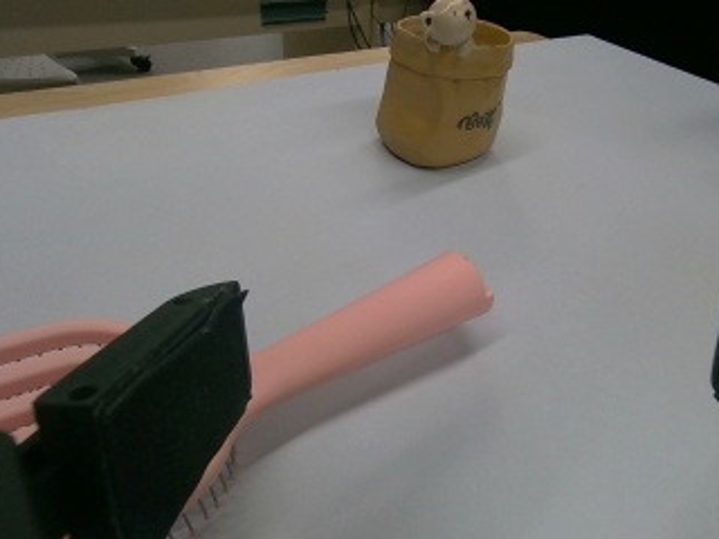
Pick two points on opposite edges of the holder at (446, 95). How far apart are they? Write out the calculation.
True span ≈ 7.4 cm
Opposite edges: (387, 72), (501, 96)
Span in the image = √((501 - 387)² + (96 - 72)²) = 116 px
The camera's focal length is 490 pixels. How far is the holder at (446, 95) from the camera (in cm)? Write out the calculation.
Depth = focal length × true span / span in the image = 490 × 7.4 / 116 = 31.3 cm
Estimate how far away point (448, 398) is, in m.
0.187
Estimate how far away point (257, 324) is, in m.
0.203
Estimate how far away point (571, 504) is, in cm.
16.1
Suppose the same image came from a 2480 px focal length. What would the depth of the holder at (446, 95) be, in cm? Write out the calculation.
Depth = focal length × true span / span in the image = 2480 × 7.4 / 116 = 158.2 cm
